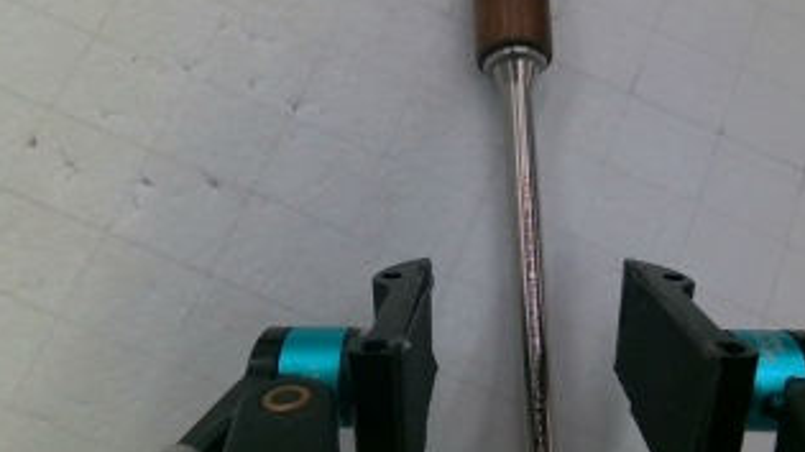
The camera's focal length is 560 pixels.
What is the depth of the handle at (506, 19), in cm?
11.8
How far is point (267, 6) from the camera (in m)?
0.13
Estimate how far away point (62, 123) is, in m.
0.12
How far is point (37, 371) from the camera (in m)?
0.11
